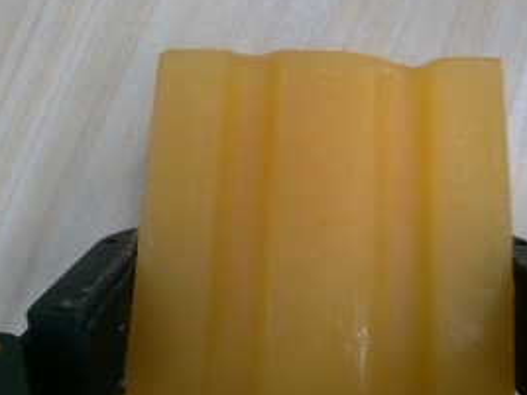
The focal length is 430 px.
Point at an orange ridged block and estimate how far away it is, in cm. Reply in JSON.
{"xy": [321, 350], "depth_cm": 7.2}
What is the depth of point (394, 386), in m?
0.072
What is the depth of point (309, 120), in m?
0.078
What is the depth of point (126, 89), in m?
0.122
